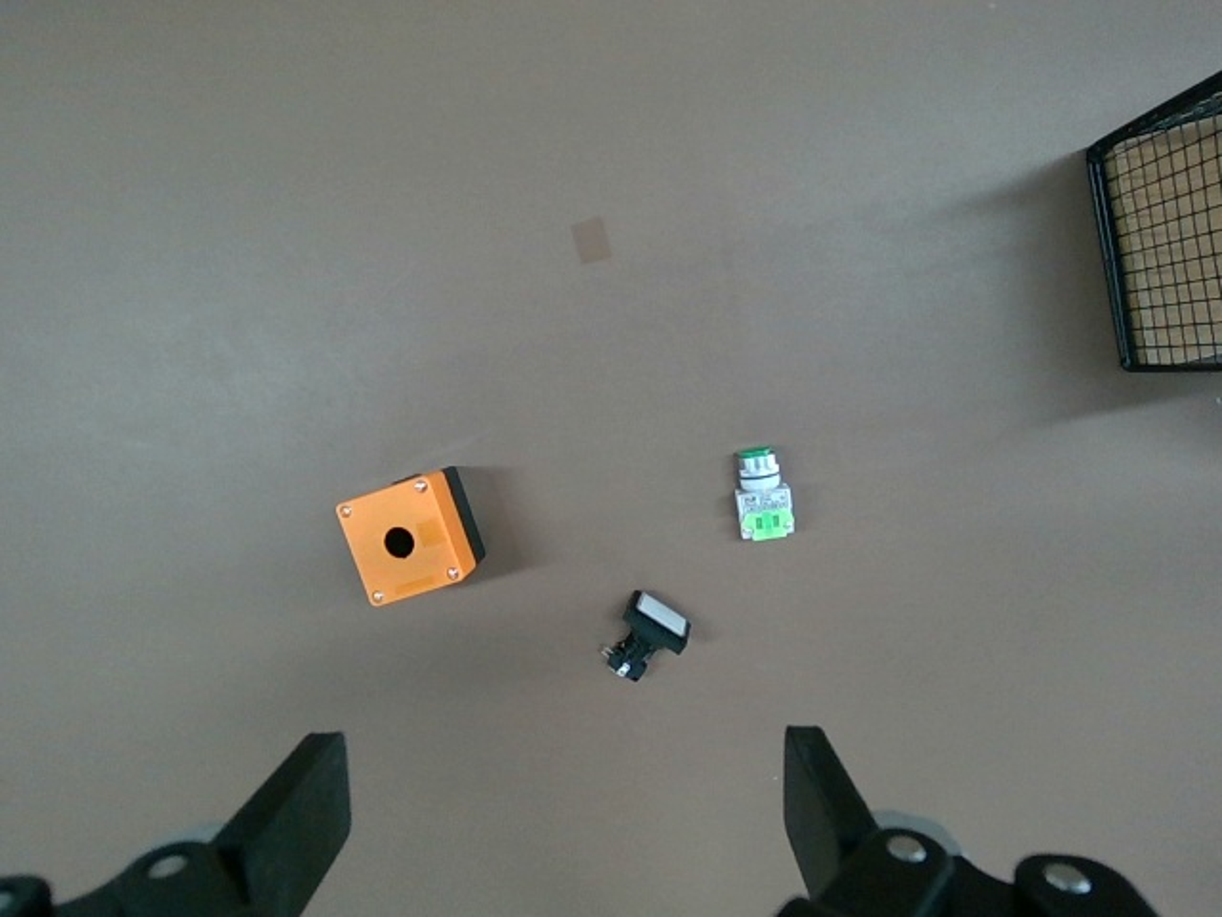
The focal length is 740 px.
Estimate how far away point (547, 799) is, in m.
0.593
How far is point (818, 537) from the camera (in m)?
0.547
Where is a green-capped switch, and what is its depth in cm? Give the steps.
Position in the image: (766, 501)
Opposite edges: (755, 450), (770, 540)
Size in pixels = √((770 - 755)² + (540 - 450)²) = 91 px
Real size ≈ 6.5 cm
Distance = focal length × real size / size in pixels = 740 × 6.5 / 91 = 52.9 cm
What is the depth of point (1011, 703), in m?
0.551
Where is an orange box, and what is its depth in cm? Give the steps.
Position in the image: (413, 535)
Opposite edges: (354, 558), (473, 516)
Size in pixels = √((473 - 354)² + (558 - 516)²) = 126 px
Real size ≈ 8.7 cm
Distance = focal length × real size / size in pixels = 740 × 8.7 / 126 = 51.1 cm
